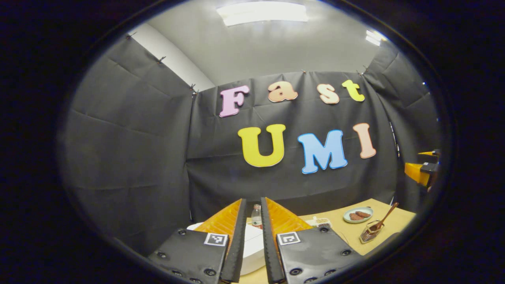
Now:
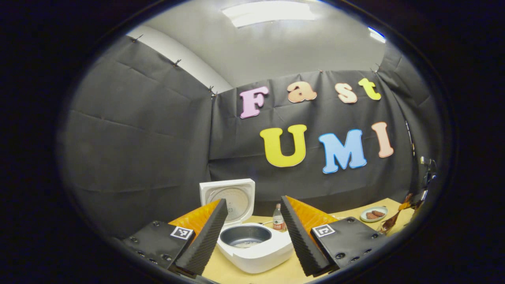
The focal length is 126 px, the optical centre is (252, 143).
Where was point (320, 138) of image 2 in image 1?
[299, 138]
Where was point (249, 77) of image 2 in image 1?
[232, 76]
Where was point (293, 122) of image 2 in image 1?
[272, 121]
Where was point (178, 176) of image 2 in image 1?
[156, 175]
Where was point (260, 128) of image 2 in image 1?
[239, 127]
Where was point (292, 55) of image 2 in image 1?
[278, 56]
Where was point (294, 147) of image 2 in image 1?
[272, 147]
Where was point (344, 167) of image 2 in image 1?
[324, 167]
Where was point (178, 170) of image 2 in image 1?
[156, 169]
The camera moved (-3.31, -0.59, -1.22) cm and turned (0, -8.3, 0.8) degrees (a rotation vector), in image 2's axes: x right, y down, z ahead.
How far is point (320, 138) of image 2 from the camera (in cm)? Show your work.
Match in image 1: (299, 138)
Lens distortion: too large to triangulate
Estimated depth ≈ 80.6 cm
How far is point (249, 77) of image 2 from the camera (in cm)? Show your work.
Match in image 1: (232, 76)
Lens distortion: too large to triangulate
Estimated depth ≈ 256.5 cm
